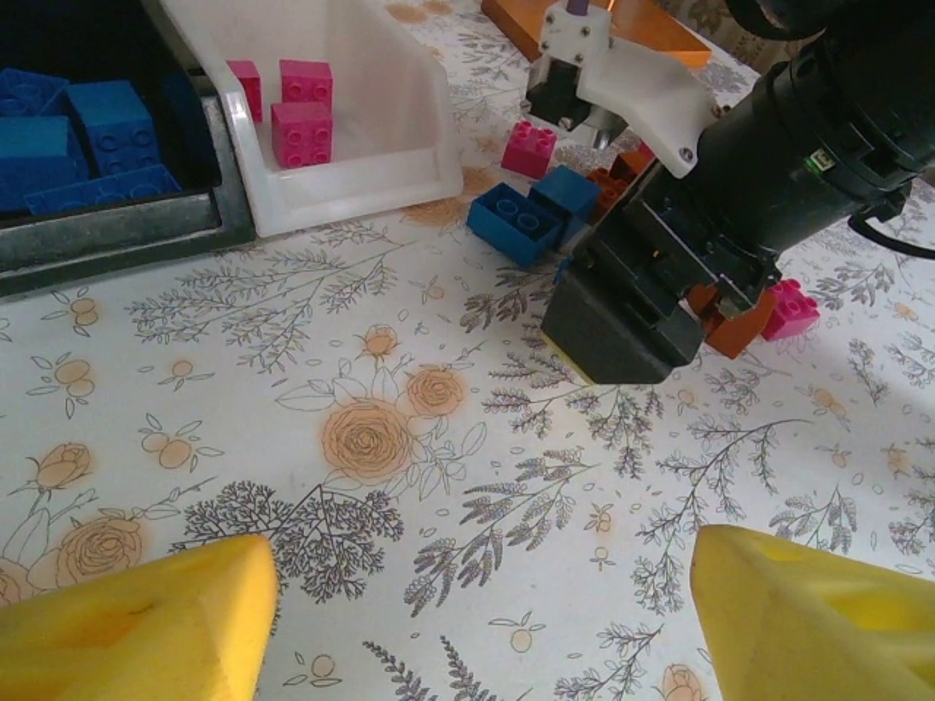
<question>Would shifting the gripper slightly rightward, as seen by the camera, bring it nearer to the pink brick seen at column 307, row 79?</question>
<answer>no</answer>
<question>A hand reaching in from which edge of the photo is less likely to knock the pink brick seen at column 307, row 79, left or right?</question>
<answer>right</answer>
